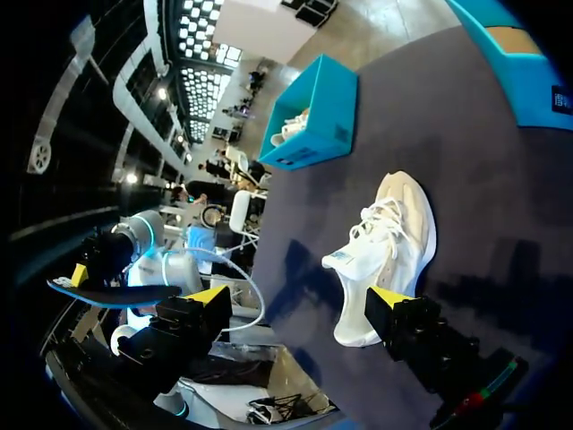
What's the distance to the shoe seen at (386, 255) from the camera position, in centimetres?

Roughly 21.3 centimetres.

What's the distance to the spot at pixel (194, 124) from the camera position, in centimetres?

Roughly 612.6 centimetres.

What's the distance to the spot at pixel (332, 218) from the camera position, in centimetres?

Roughly 47.9 centimetres.

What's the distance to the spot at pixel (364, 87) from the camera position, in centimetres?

Roughly 42.5 centimetres.

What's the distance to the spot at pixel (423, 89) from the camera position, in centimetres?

Roughly 26.0 centimetres.

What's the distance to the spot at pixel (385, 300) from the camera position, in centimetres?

Roughly 8.2 centimetres.

